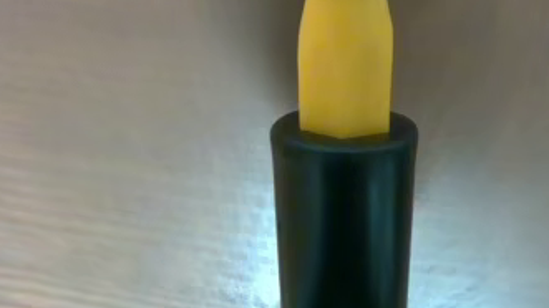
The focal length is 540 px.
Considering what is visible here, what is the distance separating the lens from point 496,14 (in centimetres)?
14.1

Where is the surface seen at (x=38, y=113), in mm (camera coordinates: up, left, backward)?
(12, 70, -174)

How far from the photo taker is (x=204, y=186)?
16.9 centimetres

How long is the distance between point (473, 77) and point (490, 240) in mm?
50

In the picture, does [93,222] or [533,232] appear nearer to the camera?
[533,232]

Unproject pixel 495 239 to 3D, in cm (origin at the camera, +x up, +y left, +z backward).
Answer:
(-2.6, -6.7, -15.4)

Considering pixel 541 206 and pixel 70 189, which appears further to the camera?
pixel 70 189

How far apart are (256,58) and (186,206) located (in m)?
0.051

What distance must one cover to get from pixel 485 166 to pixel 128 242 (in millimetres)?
113

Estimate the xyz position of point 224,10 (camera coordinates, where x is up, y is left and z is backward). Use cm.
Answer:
(4.0, 1.3, -15.6)

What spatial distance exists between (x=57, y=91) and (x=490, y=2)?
0.127m

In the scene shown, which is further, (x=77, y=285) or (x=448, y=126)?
(x=77, y=285)

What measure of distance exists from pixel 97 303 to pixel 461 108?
133mm

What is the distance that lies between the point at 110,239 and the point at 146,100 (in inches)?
1.86

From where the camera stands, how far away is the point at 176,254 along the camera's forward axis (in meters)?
0.176

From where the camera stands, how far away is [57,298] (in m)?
0.188

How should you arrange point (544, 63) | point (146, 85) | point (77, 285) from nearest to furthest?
point (544, 63), point (146, 85), point (77, 285)

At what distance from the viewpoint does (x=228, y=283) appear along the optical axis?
0.175 m

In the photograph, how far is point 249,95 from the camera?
16.0 centimetres

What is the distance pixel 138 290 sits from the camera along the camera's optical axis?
182 millimetres

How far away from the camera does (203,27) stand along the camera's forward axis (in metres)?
0.158

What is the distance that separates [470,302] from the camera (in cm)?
16.0

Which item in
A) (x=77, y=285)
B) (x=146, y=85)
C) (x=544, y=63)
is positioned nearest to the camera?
(x=544, y=63)
